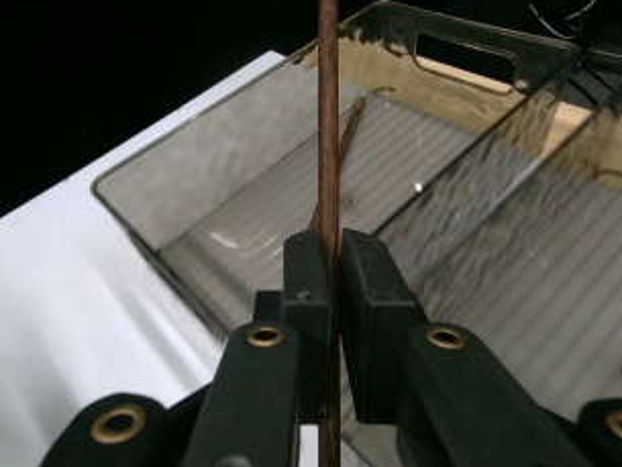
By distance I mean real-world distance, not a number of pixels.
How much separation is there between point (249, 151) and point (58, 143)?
0.28 m

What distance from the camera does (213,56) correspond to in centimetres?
57.7

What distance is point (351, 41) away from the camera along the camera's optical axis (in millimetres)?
350

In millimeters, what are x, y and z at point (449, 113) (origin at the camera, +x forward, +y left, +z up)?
(355, -108, 95)

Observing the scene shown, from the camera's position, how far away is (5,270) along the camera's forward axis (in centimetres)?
32.5

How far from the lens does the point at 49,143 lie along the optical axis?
1.530 feet

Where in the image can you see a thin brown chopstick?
[327,121]

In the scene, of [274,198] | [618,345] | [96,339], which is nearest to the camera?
[618,345]

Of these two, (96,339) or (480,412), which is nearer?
(480,412)

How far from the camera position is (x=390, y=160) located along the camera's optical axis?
1.098 ft

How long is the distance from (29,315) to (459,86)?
1.159 feet

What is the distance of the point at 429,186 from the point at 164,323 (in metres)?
0.18

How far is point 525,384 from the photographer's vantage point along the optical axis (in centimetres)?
22.1

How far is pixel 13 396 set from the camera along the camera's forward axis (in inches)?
10.07

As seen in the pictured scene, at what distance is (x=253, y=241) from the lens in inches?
12.04

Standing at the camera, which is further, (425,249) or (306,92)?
(306,92)

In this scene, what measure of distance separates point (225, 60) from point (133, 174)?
14.96 inches

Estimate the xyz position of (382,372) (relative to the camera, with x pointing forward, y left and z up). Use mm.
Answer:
(74, -12, -23)
